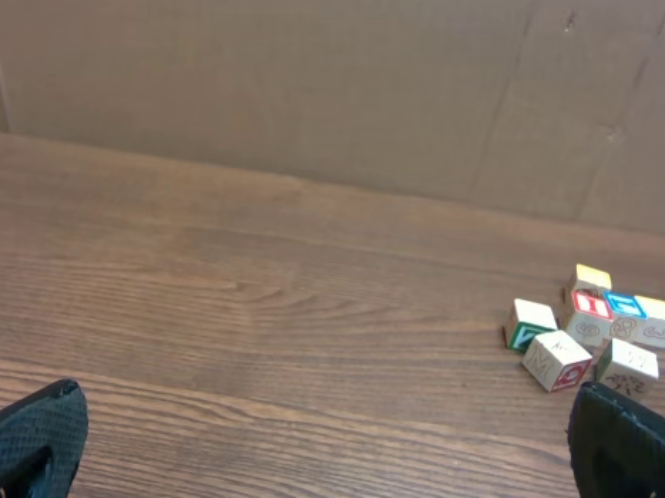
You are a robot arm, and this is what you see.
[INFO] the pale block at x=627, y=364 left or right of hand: Right.
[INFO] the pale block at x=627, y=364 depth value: 33.1 cm.
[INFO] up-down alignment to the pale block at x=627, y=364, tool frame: 15.2 cm down.
